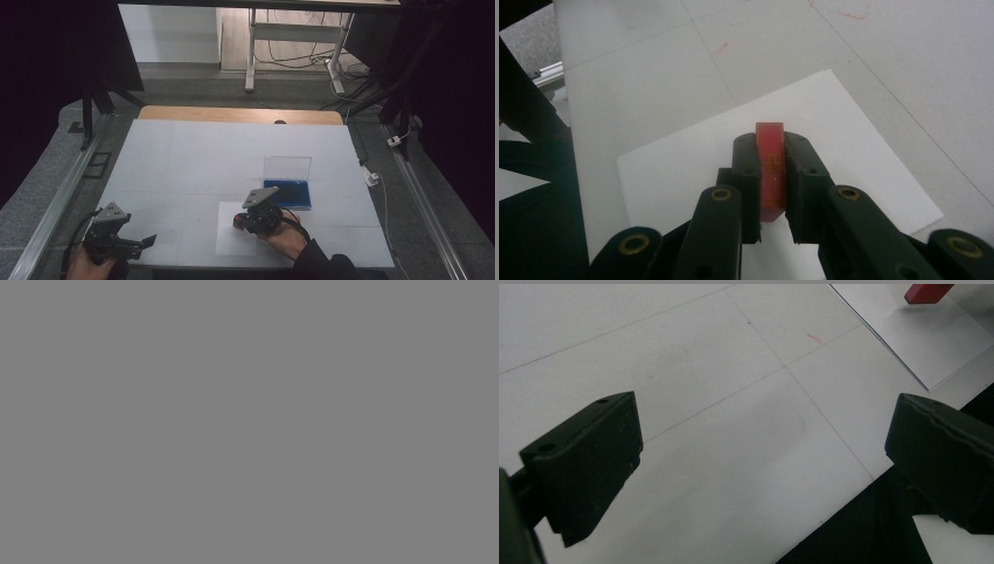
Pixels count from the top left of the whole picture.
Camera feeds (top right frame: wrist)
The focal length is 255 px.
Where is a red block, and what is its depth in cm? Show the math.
Position in the image: (770, 169)
Opposite edges: (769, 122), (774, 220)
Size in the image = √((774 - 769)² + (220 - 122)²) = 98 px
Actual size ≈ 3.9 cm
Distance = focal length × actual size / size in the image = 255 × 3.9 / 98 = 10.1 cm
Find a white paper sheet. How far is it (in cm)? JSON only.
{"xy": [674, 169], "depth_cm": 14.9}
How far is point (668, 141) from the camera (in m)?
0.158
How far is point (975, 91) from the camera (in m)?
0.155
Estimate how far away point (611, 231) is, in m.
0.138
